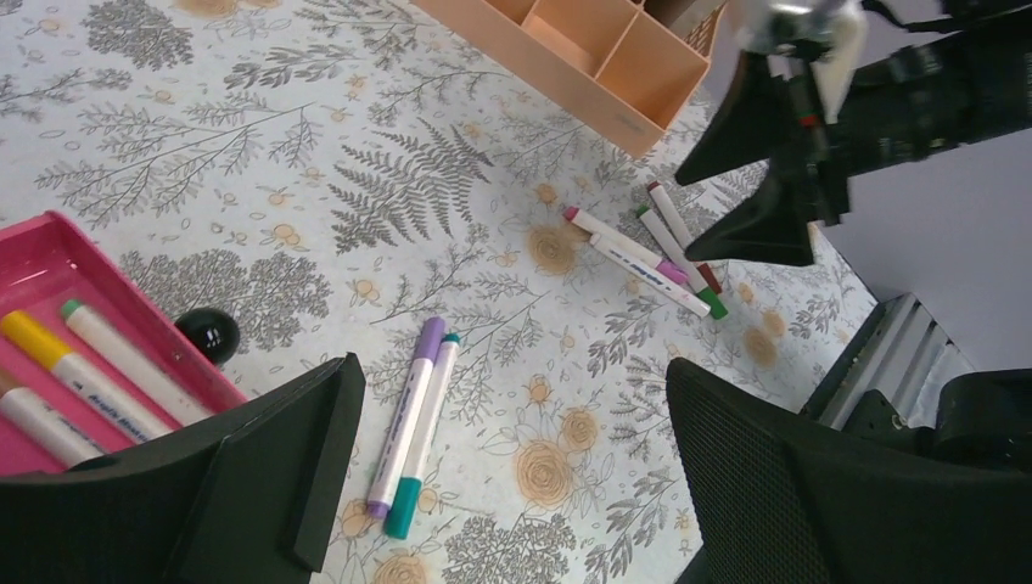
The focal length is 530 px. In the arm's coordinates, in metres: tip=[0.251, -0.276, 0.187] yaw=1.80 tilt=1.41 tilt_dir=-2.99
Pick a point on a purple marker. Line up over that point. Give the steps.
Purple marker: pixel (403, 426)
Spot straight below the gripper: (378, 473)
Offset right in the image ≈ 0.010 m
Offset up in the image ≈ 0.026 m
Image right, in the arm's axes = (cos(yaw), sin(yaw)) = (cos(1.80), sin(1.80)) = (-0.227, 0.974)
Image up, in the arm's axes = (-sin(yaw), cos(yaw)) = (-0.974, -0.227)
Move = offset right × image right + offset up × image up = 0.010 × (-0.227, 0.974) + 0.026 × (-0.974, -0.227) = (-0.028, 0.004) m
New position = tip + move = (0.251, -0.276) + (-0.028, 0.004) = (0.223, -0.272) m
Distance to move = √((-0.028)² + 0.004²) = 0.028 m
Already lined up (within 0.02 m)? 0.028 ≥ 0.02, so no
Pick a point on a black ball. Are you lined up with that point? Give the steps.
Black ball: pixel (206, 325)
Spot straight below the gripper: (378, 473)
Offset right in the image ≈ -0.097 m
Offset up in the image ≈ 0.055 m
Image right, in the arm's axes = (cos(yaw), sin(yaw)) = (cos(1.80), sin(1.80)) = (-0.227, 0.974)
Image up, in the arm's axes = (-sin(yaw), cos(yaw)) = (-0.974, -0.227)
Move = offset right × image right + offset up × image up = -0.097 × (-0.227, 0.974) + 0.055 × (-0.974, -0.227) = (-0.032, -0.107) m
New position = tip + move = (0.251, -0.276) + (-0.032, -0.107) = (0.219, -0.383) m
Distance to move = √((-0.032)² + (-0.107)²) = 0.112 m
Lined up (within 0.02 m)? 0.112 ≥ 0.02, so no
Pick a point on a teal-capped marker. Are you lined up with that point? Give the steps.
Teal-capped marker: pixel (414, 473)
Spot straight below the gripper: (378, 473)
Offset right in the image ≈ 0.020 m
Offset up in the image ≈ 0.001 m
Image right, in the arm's axes = (cos(yaw), sin(yaw)) = (cos(1.80), sin(1.80)) = (-0.227, 0.974)
Image up, in the arm's axes = (-sin(yaw), cos(yaw)) = (-0.974, -0.227)
Move = offset right × image right + offset up × image up = 0.020 × (-0.227, 0.974) + 0.001 × (-0.974, -0.227) = (-0.006, 0.019) m
New position = tip + move = (0.251, -0.276) + (-0.006, 0.019) = (0.245, -0.257) m
Distance to move = √((-0.006)² + 0.019²) = 0.01992 m
Lined up (within 0.02 m)? 0.01992 < 0.02, so yes
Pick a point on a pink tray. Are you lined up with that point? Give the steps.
Pink tray: pixel (55, 268)
Spot straight below the gripper: (378, 473)
Offset right in the image ≈ -0.170 m
Offset up in the image ≈ 0.079 m
Image right, in the arm's axes = (cos(yaw), sin(yaw)) = (cos(1.80), sin(1.80)) = (-0.227, 0.974)
Image up, in the arm's axes = (-sin(yaw), cos(yaw)) = (-0.974, -0.227)
Move = offset right × image right + offset up × image up = -0.170 × (-0.227, 0.974) + 0.079 × (-0.974, -0.227) = (-0.038, -0.184) m
New position = tip + move = (0.251, -0.276) + (-0.038, -0.184) = (0.213, -0.460) m
Distance to move = √((-0.038)² + (-0.184)²) = 0.188 m
Lined up (within 0.02 m)? 0.188 ≥ 0.02, so no
